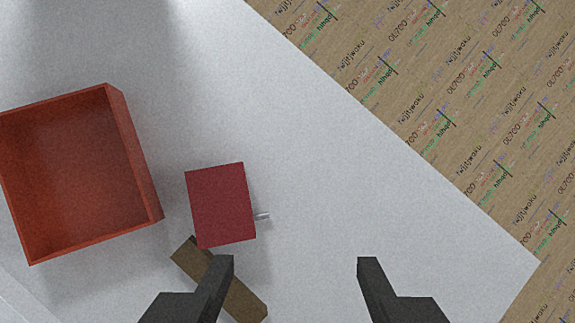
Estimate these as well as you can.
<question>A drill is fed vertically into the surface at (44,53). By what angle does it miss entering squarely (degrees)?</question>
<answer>0 deg</answer>
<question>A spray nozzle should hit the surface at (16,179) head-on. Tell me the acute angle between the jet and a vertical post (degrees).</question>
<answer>90 deg</answer>
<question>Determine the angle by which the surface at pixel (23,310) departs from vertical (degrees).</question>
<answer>1 deg</answer>
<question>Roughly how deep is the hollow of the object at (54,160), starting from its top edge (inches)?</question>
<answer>1.4 inches</answer>
